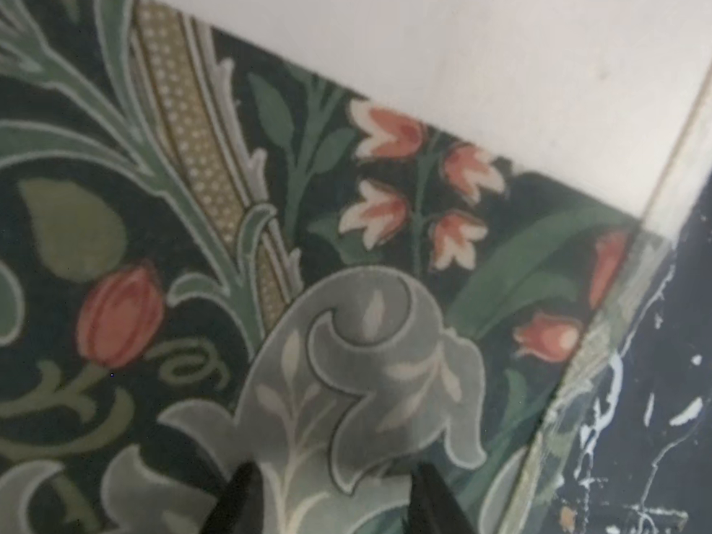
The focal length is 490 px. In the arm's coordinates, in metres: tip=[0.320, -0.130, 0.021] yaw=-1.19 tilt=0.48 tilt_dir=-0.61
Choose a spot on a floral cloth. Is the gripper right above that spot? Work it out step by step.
Floral cloth: at (58, 258)
Spot straight below the gripper: (328, 471)
Error right in the image ≈ -0.044 m
Error up in the image ≈ 0.049 m
Image right, in the arm's axes = (cos(yaw), sin(yaw)) = (cos(-1.19), sin(-1.19)) = (0.372, -0.928)
Image up, in the arm's axes = (-sin(yaw), cos(yaw)) = (0.928, 0.372)
Move = error right × image right + error up × image up = -0.044 × (0.372, -0.928) + 0.049 × (0.928, 0.372) = (0.029, 0.059) m
Target = tip + move = (0.320, -0.130) + (0.029, 0.059) = (0.349, -0.071) m
Distance to move = √(0.029² + 0.059²) = 0.066 m
Lined up (within 0.02 m)? 0.066 ≥ 0.02, so no
